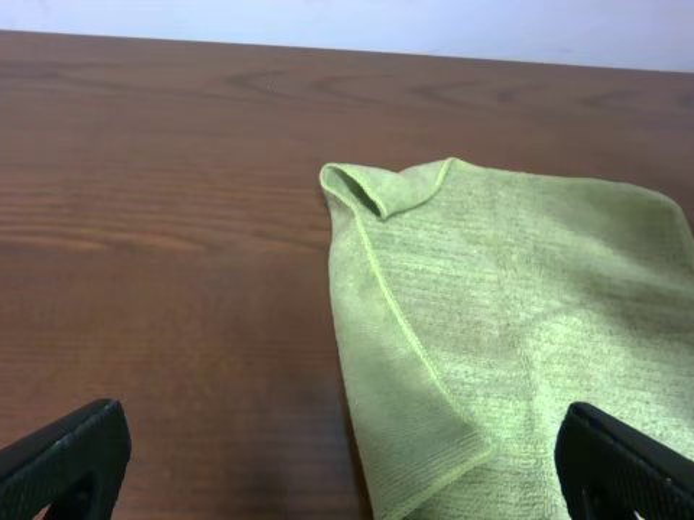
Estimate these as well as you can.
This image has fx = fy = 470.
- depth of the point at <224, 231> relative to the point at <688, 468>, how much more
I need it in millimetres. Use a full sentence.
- The distance from the camera to the point at <224, 231> exceeds that to the point at <688, 468> by 261mm.
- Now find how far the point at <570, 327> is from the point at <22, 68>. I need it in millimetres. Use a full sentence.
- Measured in 3D, the distance from the point at <22, 68> to the point at <570, 327> is 551mm.
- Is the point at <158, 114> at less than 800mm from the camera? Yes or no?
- yes
